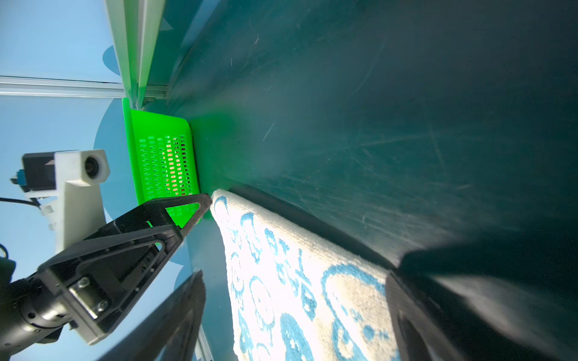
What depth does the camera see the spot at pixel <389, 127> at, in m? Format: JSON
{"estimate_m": 0.087}
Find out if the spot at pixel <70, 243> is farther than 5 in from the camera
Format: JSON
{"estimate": true}
